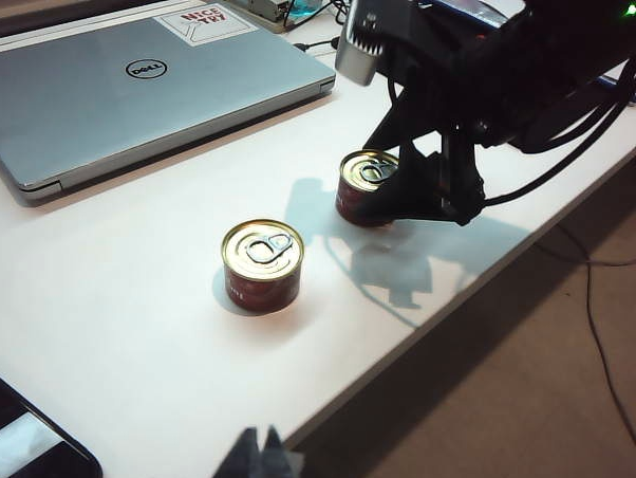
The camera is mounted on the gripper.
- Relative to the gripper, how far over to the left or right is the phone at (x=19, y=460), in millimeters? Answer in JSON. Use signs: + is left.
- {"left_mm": 135}
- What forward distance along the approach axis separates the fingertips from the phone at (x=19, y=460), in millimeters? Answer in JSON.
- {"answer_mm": 94}
